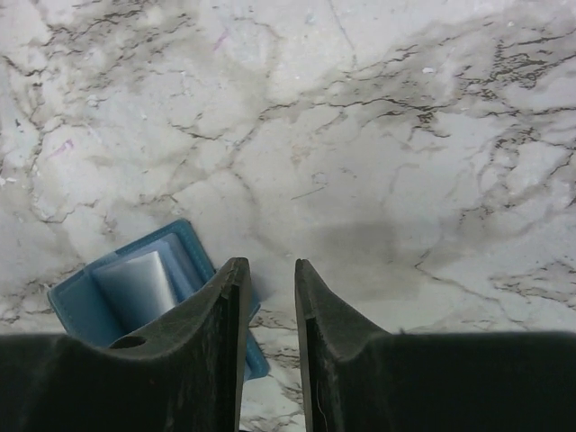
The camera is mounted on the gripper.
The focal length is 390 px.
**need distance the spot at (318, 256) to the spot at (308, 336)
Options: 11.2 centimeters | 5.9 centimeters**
11.2 centimeters

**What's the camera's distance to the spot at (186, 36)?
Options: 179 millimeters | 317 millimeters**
179 millimeters

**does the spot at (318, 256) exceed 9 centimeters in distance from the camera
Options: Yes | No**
Yes

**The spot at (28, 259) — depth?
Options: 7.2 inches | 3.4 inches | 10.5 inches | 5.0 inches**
10.5 inches

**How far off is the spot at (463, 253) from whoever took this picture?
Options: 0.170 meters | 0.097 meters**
0.170 meters

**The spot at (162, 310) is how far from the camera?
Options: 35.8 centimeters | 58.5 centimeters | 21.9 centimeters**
21.9 centimeters

